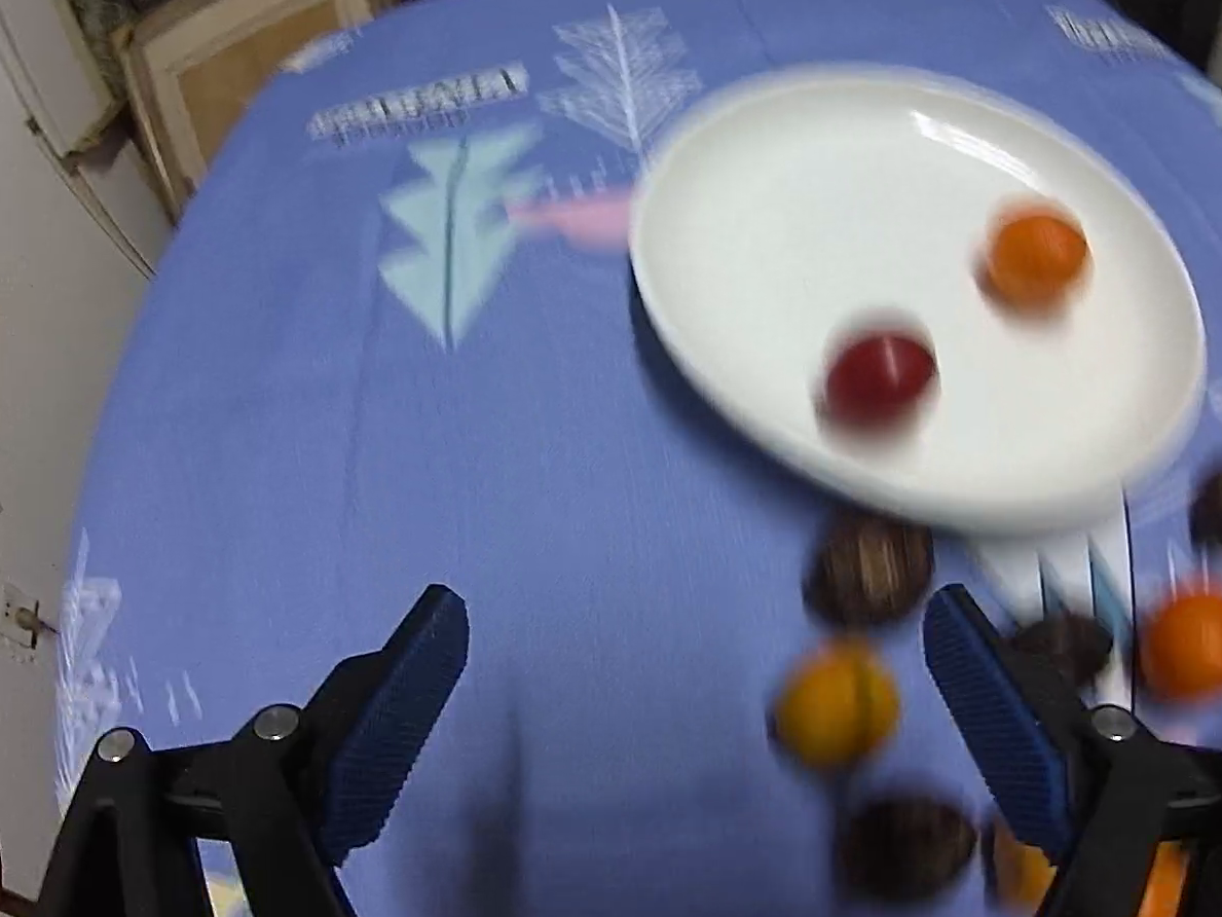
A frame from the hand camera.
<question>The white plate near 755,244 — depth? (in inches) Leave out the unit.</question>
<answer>10.6</answer>
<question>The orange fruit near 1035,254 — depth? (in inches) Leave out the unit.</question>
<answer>8.7</answer>
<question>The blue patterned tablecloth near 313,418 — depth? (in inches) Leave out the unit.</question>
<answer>9.7</answer>
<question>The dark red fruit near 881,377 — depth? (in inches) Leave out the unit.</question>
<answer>7.7</answer>
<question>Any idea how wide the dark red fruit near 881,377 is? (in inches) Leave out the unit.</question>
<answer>1.3</answer>
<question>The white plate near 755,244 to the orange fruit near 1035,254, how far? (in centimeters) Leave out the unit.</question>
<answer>12.1</answer>
